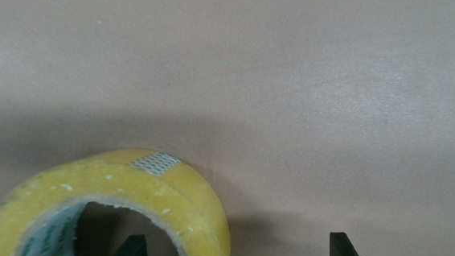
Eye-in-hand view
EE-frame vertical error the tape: Up: 4.0 centimetres
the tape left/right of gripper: Left
